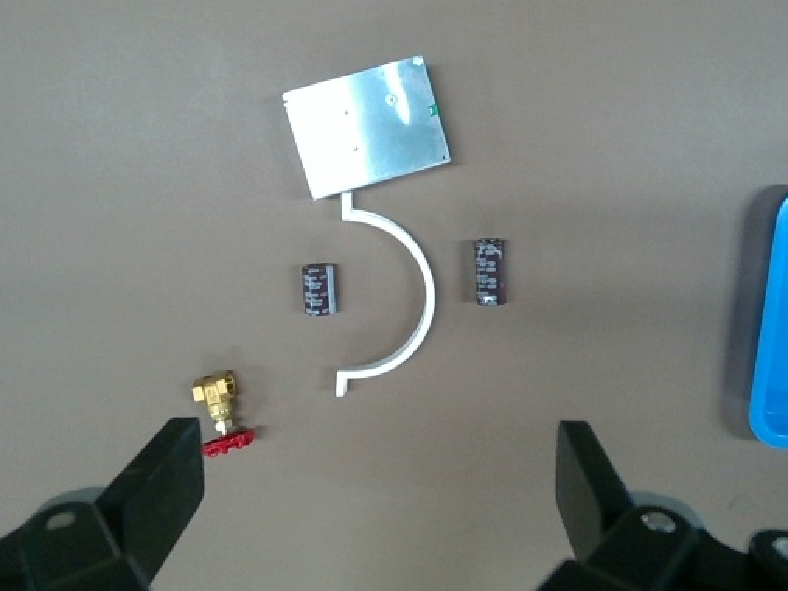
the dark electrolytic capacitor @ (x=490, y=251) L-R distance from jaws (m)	right: 0.078
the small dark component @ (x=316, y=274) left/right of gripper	left
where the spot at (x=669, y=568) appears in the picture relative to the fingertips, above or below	below
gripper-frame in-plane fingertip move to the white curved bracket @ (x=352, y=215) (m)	left: 0.051, up: 0.037
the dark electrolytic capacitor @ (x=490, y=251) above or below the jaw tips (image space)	above
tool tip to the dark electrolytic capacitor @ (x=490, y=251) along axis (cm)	40.4
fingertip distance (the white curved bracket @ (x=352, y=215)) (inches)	16.2
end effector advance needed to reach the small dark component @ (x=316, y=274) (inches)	15.8
